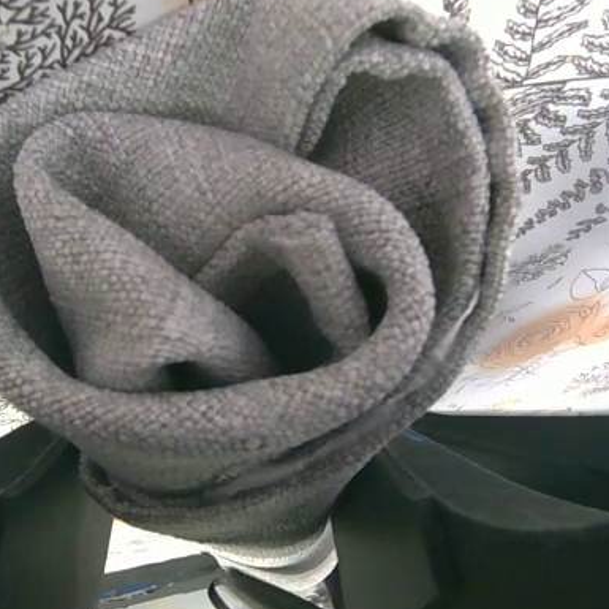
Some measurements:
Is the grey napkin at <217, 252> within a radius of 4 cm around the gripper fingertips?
No
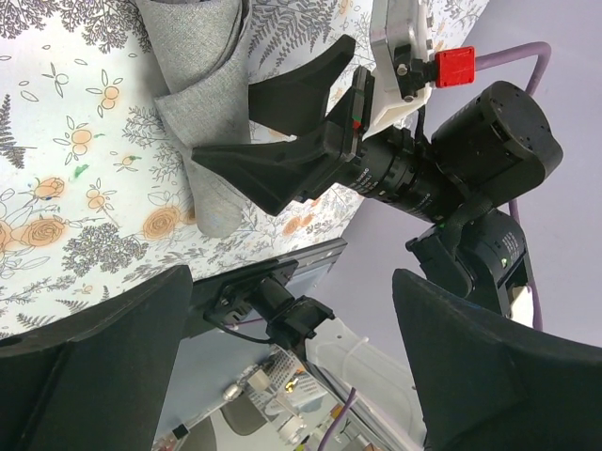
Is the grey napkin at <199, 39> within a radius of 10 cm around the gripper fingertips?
No
